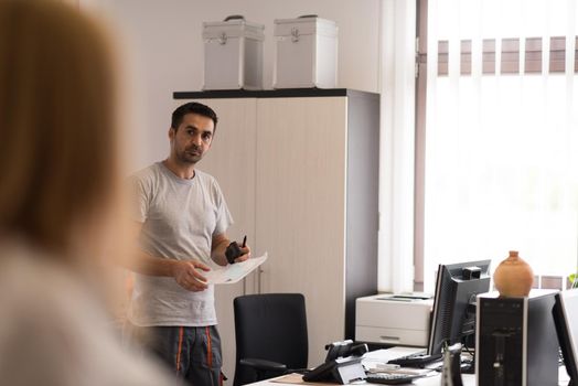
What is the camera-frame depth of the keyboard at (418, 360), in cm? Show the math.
Edges: (388, 361), (440, 361)
Real span across the view ≈ 20.9 cm
Apparent span = 440 − 388 = 52 px
Focal length ≈ 990 px
Distance from the camera = focal length × real span / apparent span = 990 × 20.9 / 52 = 397.9 cm
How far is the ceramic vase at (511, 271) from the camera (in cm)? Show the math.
Edges: (513, 250), (513, 297)
Real span across the view ≈ 15.8 cm
Apparent span = 297 − 250 = 47 px
Distance from the camera = focal length × real span / apparent span = 990 × 15.8 / 47 = 332.8 cm
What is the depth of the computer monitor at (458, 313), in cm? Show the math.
Edges: (451, 263), (439, 354)
Real span across the view ≈ 34.9 cm
Apparent span = √((451 − 439)² + (354 − 263)²) = 92 px
Distance from the camera = focal length × real span / apparent span = 990 × 34.9 / 92 = 375.6 cm
